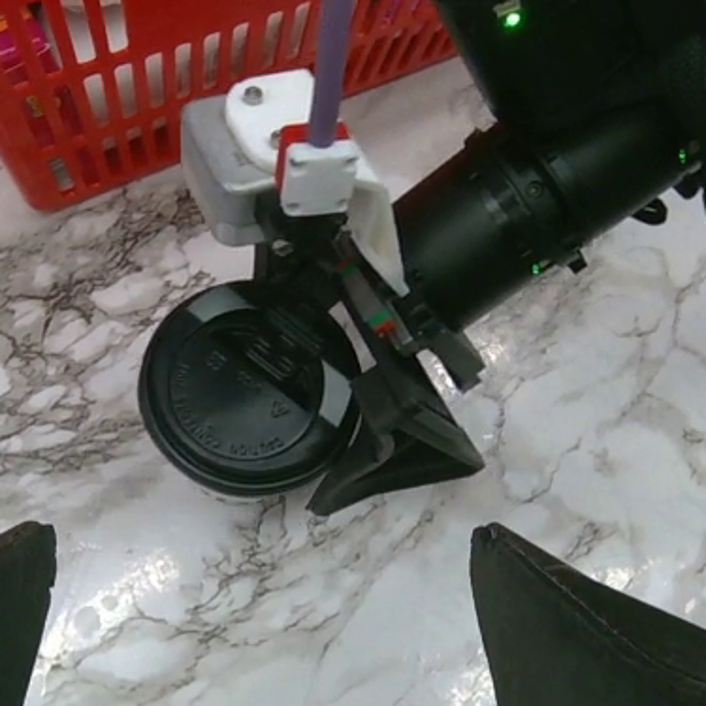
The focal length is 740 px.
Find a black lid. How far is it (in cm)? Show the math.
Position in the image: (245, 392)
Edges: (245, 496), (252, 283)
Size in pixels = sqrt((252 - 245)**2 + (496 - 283)**2) = 213 px
Real size ~ 8.7 cm
Depth = focal length * real size / size in pixels = 740 * 8.7 / 213 = 30.2 cm
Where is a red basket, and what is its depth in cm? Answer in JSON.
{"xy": [19, 53], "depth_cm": 29.1}
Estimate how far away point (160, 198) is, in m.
0.434
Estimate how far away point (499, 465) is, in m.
0.416
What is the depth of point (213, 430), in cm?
28.2
